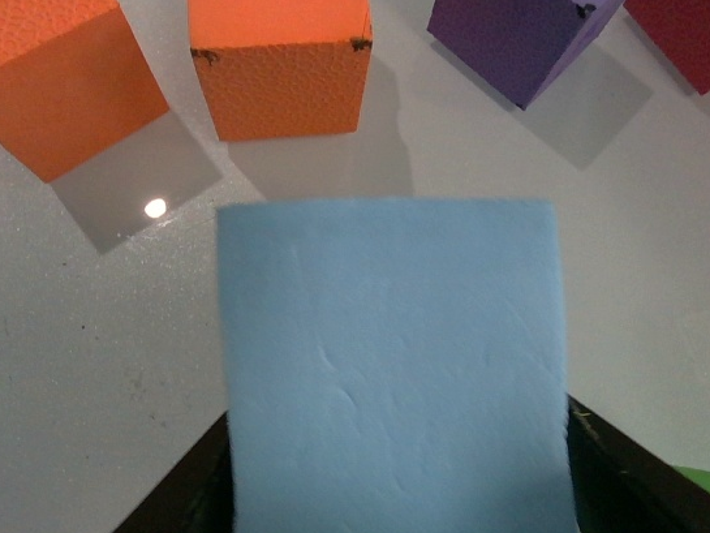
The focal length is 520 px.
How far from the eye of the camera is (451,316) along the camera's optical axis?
0.082m

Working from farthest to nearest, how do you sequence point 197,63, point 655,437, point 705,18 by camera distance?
point 705,18 → point 655,437 → point 197,63

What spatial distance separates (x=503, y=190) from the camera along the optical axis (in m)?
0.230

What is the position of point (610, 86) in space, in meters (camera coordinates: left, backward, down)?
(-0.121, -0.252, -0.085)

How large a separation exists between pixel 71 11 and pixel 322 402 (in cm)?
15.6

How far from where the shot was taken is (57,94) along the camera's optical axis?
0.176m

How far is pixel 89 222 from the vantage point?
21.0 cm

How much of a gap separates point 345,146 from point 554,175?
0.094 m

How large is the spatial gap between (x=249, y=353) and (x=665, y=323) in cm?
20.4

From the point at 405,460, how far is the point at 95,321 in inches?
6.48

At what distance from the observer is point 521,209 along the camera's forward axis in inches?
3.41

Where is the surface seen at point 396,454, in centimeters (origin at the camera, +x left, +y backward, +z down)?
(-0.6, -7.6, 2.8)

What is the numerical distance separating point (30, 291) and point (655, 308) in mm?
256

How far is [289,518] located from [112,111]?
18.2cm

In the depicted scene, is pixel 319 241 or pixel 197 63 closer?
pixel 319 241

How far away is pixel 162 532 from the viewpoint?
0.212ft

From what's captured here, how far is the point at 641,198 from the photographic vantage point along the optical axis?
0.774 feet

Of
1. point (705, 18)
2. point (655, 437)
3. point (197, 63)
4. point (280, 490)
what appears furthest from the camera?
point (705, 18)

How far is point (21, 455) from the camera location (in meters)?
0.183

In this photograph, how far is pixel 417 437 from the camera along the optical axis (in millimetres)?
77

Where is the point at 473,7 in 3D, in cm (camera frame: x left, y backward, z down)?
(-4.8, -21.5, -10.5)

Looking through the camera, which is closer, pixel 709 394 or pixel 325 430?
pixel 325 430

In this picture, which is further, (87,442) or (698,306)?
(698,306)
